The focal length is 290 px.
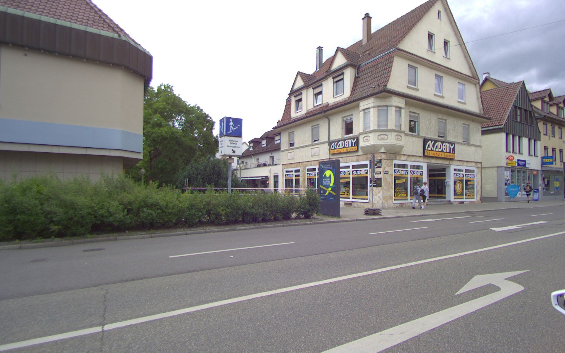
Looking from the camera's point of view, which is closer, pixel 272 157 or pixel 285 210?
pixel 285 210

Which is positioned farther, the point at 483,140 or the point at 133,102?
the point at 483,140

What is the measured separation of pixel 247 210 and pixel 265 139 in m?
30.6

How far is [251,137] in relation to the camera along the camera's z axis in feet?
149

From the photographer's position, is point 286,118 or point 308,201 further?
point 286,118

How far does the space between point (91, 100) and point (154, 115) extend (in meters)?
20.0

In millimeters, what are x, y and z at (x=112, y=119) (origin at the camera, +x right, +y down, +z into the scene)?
(-8108, -2675, 13628)

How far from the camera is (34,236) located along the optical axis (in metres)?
7.97

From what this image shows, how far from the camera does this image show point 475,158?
24.9 meters

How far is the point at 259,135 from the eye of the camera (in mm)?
48782

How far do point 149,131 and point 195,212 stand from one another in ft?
83.4

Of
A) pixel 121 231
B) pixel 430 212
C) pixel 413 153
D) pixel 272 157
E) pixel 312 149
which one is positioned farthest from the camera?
pixel 272 157

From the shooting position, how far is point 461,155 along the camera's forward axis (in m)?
23.7

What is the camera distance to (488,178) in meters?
28.0

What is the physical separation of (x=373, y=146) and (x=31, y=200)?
1698cm

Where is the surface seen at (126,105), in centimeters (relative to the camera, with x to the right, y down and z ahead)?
(-782, -349, 1434)

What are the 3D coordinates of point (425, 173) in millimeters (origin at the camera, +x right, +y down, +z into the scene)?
(11831, -439, 24340)

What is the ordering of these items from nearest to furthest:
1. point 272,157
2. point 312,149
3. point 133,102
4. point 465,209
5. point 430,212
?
point 133,102, point 430,212, point 465,209, point 312,149, point 272,157

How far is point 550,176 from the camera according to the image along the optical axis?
111ft

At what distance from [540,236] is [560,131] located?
39.3 metres

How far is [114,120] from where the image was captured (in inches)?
539

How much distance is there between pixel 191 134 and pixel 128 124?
19444mm

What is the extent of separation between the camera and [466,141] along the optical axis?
78.7 feet
